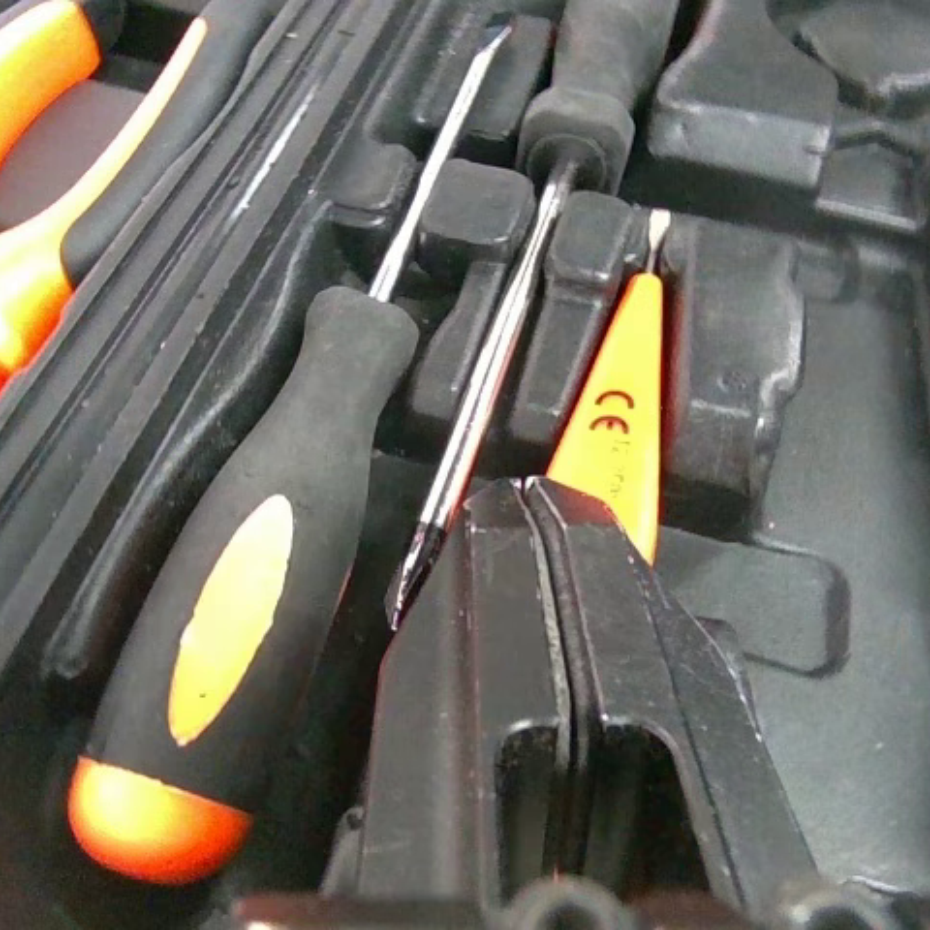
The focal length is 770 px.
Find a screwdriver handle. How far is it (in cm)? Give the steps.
Location: (611, 39)
Edges: (553, 71), (639, 101)
Apparent size = sqrt((639 - 553)^2 + (101 - 71)^2) = 91 px
Physical size ≈ 1.8 cm
Distance = focal length * physical size / apparent size = 770 * 1.8 / 91 = 15.2 cm
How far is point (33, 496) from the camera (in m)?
0.095
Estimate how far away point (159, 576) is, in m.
0.094
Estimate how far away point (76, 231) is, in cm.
11.9
